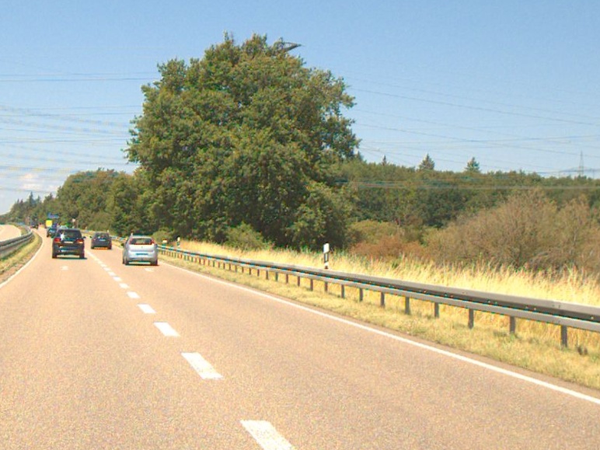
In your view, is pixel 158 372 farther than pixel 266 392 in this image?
Yes

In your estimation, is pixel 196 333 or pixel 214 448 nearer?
pixel 214 448

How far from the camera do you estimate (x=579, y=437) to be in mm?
10137

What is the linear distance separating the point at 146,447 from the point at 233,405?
2.39 m

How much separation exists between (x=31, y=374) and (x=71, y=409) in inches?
110

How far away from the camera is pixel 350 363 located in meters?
15.6

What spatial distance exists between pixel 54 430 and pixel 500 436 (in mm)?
3480

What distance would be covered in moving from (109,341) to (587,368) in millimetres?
6750

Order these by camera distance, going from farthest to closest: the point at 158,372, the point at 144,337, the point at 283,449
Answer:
1. the point at 144,337
2. the point at 158,372
3. the point at 283,449

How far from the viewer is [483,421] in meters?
10.9

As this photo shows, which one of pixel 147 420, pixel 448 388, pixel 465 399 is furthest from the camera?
pixel 448 388

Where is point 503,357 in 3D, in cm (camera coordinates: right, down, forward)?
(261, 165, 1676)

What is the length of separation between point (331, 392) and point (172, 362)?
123 inches

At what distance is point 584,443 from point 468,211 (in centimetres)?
5128

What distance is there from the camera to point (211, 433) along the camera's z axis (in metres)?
9.78

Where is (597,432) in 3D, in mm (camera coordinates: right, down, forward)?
(2361, 1587, 10419)

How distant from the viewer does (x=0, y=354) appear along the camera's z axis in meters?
15.6

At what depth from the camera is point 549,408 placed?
11799 millimetres

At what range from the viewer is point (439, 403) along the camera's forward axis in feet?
39.2

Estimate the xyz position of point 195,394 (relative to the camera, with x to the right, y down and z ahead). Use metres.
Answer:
(-1.01, 1.56, 12.05)

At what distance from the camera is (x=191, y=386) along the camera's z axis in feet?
42.0

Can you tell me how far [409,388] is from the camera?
42.8 ft

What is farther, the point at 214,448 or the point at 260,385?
the point at 260,385
